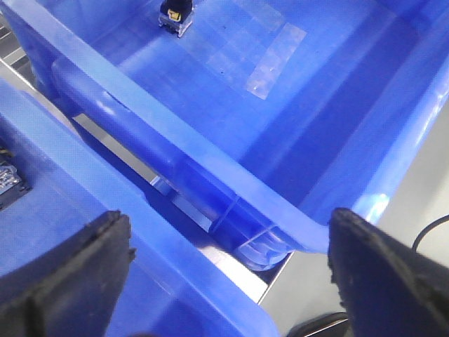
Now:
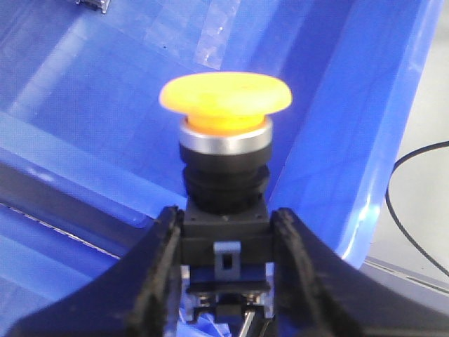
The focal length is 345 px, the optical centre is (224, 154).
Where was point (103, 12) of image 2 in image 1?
[178, 36]
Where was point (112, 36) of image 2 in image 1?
[181, 55]
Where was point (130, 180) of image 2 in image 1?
[175, 121]
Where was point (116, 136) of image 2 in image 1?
hidden
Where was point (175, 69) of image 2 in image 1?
[226, 91]
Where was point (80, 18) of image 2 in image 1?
[159, 37]
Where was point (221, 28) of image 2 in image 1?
[273, 68]
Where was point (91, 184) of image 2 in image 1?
[144, 115]
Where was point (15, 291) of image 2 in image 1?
[41, 237]
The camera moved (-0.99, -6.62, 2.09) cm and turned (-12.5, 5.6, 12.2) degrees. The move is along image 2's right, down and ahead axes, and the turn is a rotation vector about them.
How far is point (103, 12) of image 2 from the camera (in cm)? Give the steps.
Same point in image 1: (178, 36)
Lens distortion: small
Without the rotation = (178, 36) rotated by (12.5, -5.6, -12.2) degrees = (101, -41)
Disparity in y = -41 − 12 = -53 px
Pixels from centre = -41 − 154 = -195 px
Depth = (focal length × move down − pixels from centre × move ahead) / disparity = (345 × (-6.62) − (-195) × 2.09) / (-53) = (-2283.9 − (-407.55)) / (-53) = -1876.35 / (-53) = 35.4 cm
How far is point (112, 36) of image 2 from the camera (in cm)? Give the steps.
Same point in image 1: (181, 55)
Lens distortion: small
Without the rotation = (181, 55) rotated by (12.5, -5.6, -12.2) degrees = (110, -19)
Disparity in y = -19 − 36 = -55 px
Pixels from centre = -19 − 154 = -173 px
Depth = (focal length × move down − pixels from centre × move ahead) / disparity = (345 × (-6.62) − (-173) × 2.09) / (-55) = (-2283.9 − (-361.57)) / (-55) = -1922.33 / (-55) = 35.0 cm
